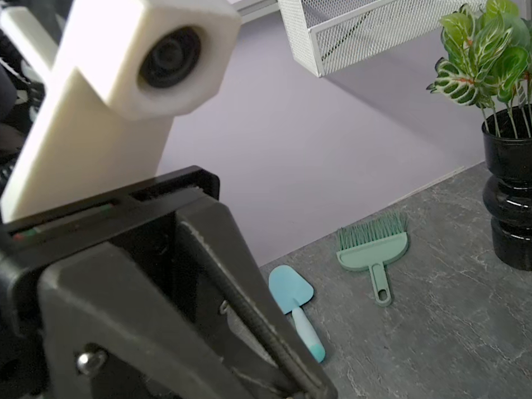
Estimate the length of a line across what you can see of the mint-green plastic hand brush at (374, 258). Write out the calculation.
Actual span: about 9.9 cm
Opposite edges: (337, 257), (397, 259)
Span in the image = sqrt((397 - 337)^2 + (259 - 257)^2) = 60 px
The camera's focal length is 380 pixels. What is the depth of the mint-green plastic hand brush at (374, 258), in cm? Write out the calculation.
Depth = focal length * actual span / span in the image = 380 * 9.9 / 60 = 62.7 cm
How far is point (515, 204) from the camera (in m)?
0.453
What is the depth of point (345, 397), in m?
0.433
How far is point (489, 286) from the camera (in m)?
0.491
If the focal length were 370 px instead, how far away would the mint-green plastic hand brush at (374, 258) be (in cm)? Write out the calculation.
Depth = focal length * actual span / span in the image = 370 * 9.9 / 60 = 61.0 cm
